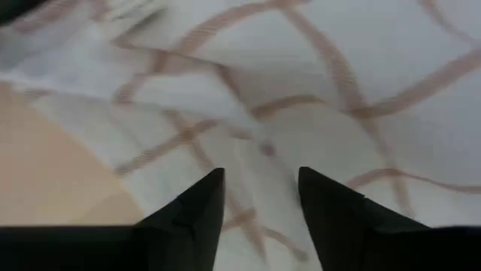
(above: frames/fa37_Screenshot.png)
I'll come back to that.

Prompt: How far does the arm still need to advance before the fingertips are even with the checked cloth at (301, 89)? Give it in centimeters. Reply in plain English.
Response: Roughly 3.5 cm.

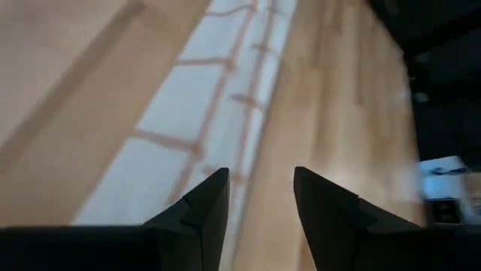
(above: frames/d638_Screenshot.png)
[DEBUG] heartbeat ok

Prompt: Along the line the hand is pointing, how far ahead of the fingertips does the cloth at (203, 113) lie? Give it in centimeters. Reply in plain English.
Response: Something like 8.5 cm.

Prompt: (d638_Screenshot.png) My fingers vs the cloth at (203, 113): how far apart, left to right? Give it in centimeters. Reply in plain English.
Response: For the cloth at (203, 113): 4.1 cm to the left.

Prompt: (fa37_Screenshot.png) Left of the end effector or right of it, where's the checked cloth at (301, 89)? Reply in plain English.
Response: Looks like right.

